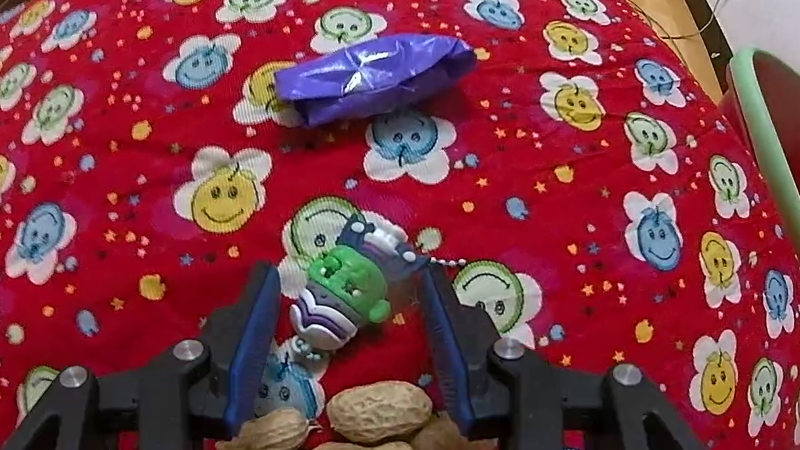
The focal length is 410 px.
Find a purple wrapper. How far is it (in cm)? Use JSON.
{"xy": [373, 80], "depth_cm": 15.0}
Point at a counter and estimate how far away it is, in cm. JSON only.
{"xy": [97, 143], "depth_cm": 15.5}
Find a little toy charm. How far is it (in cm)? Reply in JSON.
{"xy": [344, 294], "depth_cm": 10.9}
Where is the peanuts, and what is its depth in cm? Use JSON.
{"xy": [354, 443], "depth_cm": 9.5}
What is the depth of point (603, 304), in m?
0.121
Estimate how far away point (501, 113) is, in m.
0.166
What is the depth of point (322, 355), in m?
0.113
